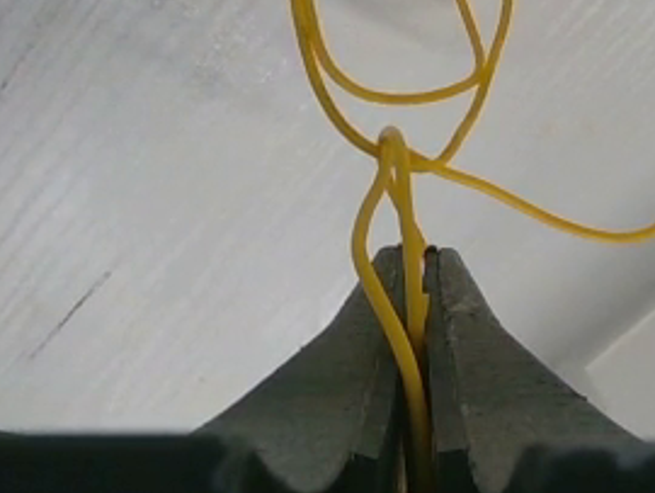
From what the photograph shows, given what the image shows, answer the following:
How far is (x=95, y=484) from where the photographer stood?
0.03 m

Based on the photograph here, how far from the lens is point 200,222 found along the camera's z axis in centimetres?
20.8

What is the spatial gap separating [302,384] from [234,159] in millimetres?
111

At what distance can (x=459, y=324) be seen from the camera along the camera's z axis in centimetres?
10.7

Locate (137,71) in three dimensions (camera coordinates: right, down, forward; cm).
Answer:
(-3.5, -3.2, 17.7)

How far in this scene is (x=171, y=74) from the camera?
179mm

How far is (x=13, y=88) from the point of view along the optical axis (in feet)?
0.57

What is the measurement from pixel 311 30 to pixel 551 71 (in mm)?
56

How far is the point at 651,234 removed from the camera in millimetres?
249

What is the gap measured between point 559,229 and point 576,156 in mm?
24

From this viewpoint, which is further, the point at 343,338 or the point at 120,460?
the point at 343,338

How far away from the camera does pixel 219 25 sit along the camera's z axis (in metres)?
0.17

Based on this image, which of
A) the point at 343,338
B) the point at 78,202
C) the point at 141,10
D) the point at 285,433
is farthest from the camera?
the point at 78,202

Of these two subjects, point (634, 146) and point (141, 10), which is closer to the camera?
point (141, 10)

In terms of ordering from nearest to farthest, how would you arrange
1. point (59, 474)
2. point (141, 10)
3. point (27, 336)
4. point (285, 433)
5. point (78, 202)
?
point (59, 474) < point (285, 433) < point (141, 10) < point (78, 202) < point (27, 336)

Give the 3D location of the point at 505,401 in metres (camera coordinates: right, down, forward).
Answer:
(0.016, 0.014, 0.086)

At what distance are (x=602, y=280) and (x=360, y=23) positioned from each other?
119mm

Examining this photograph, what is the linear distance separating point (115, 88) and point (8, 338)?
0.07 metres

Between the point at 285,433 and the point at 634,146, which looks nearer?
the point at 285,433

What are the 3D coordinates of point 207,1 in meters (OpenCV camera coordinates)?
(-0.021, -0.044, 0.170)

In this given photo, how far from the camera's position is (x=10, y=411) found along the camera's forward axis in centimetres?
23.7

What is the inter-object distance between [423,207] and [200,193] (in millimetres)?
53

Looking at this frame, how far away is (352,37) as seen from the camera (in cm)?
18.3
